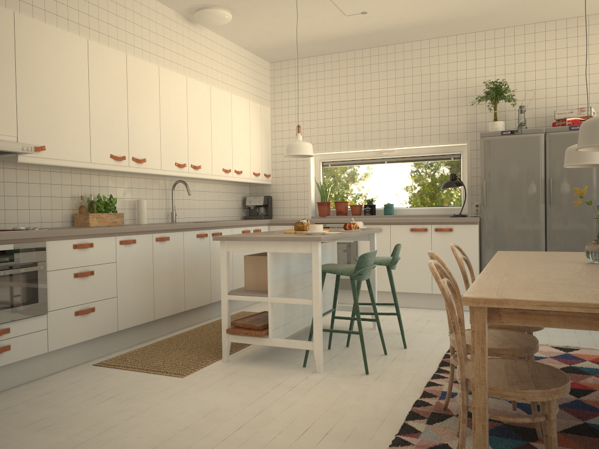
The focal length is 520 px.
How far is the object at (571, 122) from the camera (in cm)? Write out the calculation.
Opposite edges: (552, 123), (584, 120)
Physical size ~ 30.3 cm
Size in pixels = sqrt((584 - 552)**2 + (123 - 120)**2) = 32 px
Distance from the camera = focal length * physical size / size in pixels = 520 * 30.3 / 32 = 492.4 cm
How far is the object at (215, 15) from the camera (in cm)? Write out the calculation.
Opposite edges: (194, 16), (232, 16)
Physical size ~ 35.7 cm
Size in pixels = 232 - 194 = 38 px
Distance from the camera = focal length * physical size / size in pixels = 520 * 35.7 / 38 = 488.5 cm
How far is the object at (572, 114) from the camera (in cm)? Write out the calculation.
Opposite edges: (554, 115), (595, 111)
Physical size ~ 38.8 cm
Size in pixels = sqrt((595 - 554)**2 + (115 - 111)**2) = 41 px
Distance from the camera = focal length * physical size / size in pixels = 520 * 38.8 / 41 = 492.1 cm
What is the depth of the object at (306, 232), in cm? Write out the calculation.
Opposite edges: (283, 232), (327, 232)
Physical size ~ 32.3 cm
Size in pixels = 327 - 283 = 44 px
Distance from the camera = focal length * physical size / size in pixels = 520 * 32.3 / 44 = 381.7 cm
